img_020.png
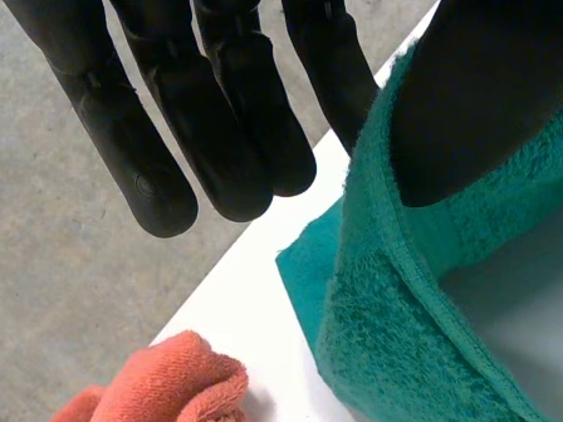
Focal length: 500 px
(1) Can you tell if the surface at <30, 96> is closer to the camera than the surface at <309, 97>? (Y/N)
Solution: Y
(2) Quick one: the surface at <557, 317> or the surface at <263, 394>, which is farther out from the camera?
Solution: the surface at <263, 394>
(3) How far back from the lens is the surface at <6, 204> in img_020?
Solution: ~57.6 centimetres
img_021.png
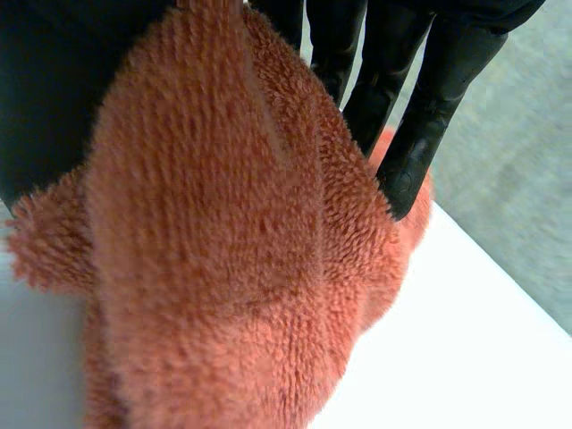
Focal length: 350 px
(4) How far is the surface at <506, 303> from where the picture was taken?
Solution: ~45.6 centimetres
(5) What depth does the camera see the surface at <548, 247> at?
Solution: ~52.9 centimetres
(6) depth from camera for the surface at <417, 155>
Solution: ~11.3 centimetres
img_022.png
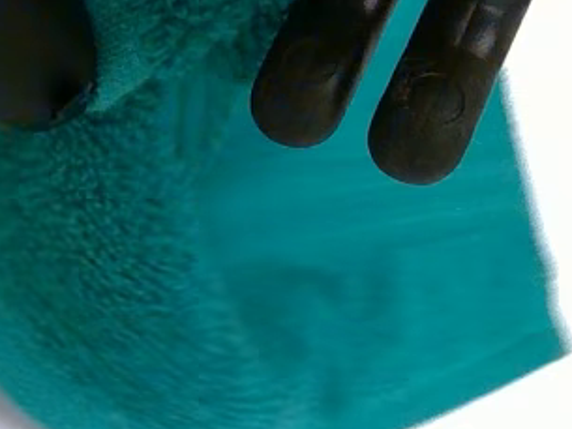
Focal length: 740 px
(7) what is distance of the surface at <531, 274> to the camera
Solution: ~39.2 centimetres
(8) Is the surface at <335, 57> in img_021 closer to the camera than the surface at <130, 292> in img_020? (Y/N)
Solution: Y
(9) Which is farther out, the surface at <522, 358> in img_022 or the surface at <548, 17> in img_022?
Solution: the surface at <548, 17> in img_022
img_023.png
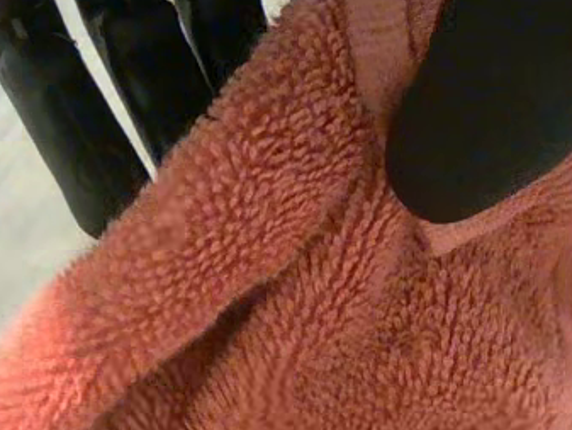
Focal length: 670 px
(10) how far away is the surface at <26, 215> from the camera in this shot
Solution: ~48.9 centimetres
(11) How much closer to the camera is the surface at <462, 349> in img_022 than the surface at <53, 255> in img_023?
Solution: 17.7 centimetres
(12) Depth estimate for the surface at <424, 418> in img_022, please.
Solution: ~29.9 centimetres
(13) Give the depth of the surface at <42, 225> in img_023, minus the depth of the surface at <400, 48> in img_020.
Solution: -21.5 centimetres
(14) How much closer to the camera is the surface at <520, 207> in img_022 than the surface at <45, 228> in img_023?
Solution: 9.8 centimetres
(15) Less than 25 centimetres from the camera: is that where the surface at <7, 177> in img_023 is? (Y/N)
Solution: N
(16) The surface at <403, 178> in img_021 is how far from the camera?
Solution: ~11.3 centimetres
